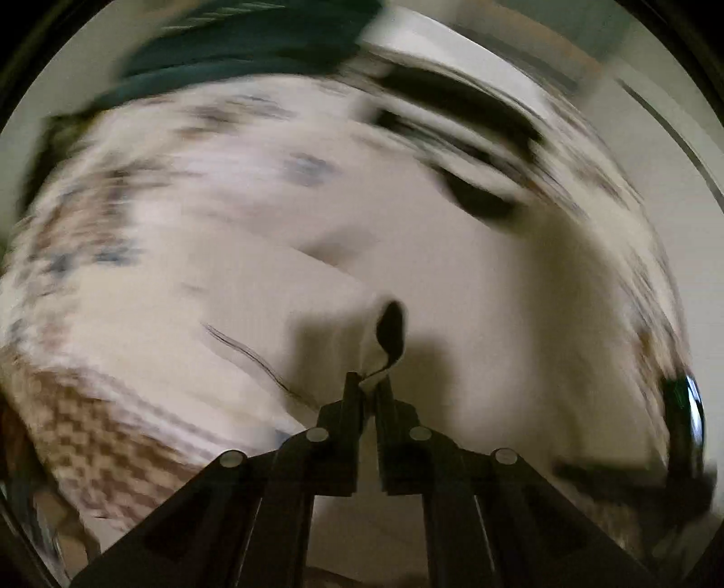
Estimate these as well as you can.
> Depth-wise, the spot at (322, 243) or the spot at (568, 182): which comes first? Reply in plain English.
Pretty sure it's the spot at (322, 243).
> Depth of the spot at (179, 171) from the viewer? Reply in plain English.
Roughly 29.8 cm.
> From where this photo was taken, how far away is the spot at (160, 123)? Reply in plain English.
It's about 35.3 cm away.
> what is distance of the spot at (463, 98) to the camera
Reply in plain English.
About 28.3 cm from the camera.
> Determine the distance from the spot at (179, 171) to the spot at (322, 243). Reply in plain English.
That's roughly 25.8 cm.
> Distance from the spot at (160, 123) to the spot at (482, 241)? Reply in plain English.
approx 63.9 cm
